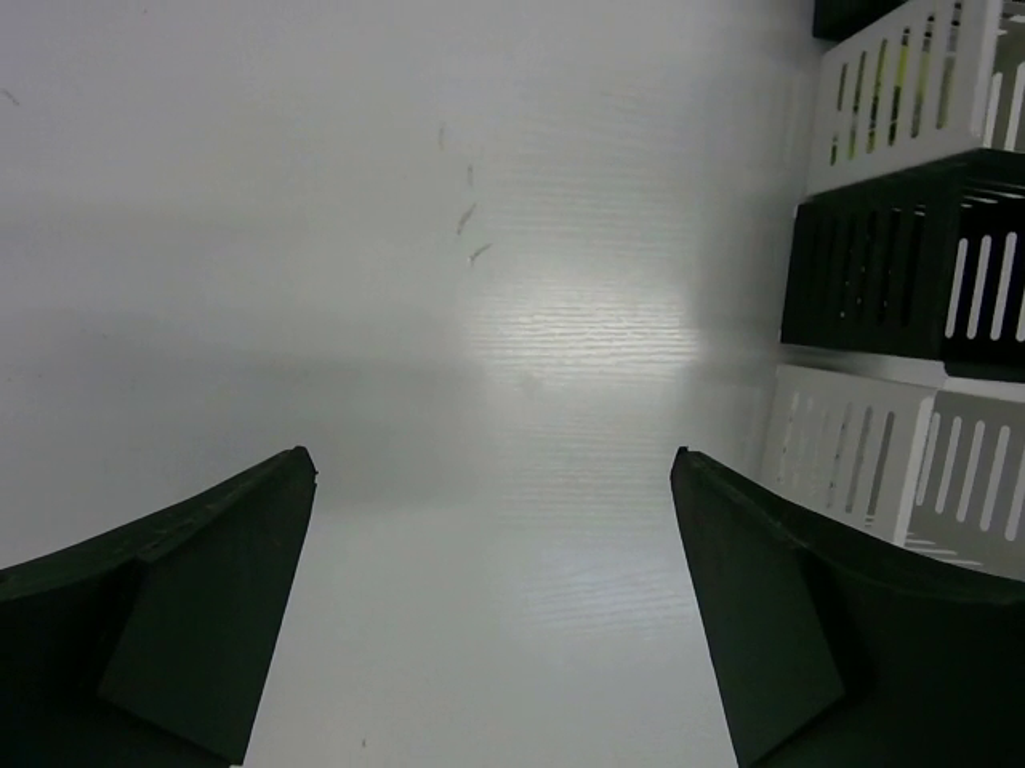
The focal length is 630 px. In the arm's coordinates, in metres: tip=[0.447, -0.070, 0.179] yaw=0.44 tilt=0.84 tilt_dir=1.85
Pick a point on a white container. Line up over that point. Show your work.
White container: pixel (923, 87)
Going straight down, the gripper lands at: (443, 405)
Error right in the image: about 0.194 m
Error up in the image: about 0.135 m
Image right, in the arm's axes = (cos(yaw), sin(yaw)) = (cos(0.44), sin(0.44)) = (0.905, 0.426)
Image up, in the arm's axes = (-sin(yaw), cos(yaw)) = (-0.426, 0.905)
Move = error right * image right + error up * image up = 0.194 * (0.905, 0.426) + 0.135 * (-0.426, 0.905) = (0.118, 0.205) m
New position = tip + move = (0.447, -0.070) + (0.118, 0.205) = (0.565, 0.135) m
Distance to move = sqrt(0.118^2 + 0.205^2) = 0.237 m
Lined up before the move (within 0.02 m)? 0.237 >= 0.02, so no
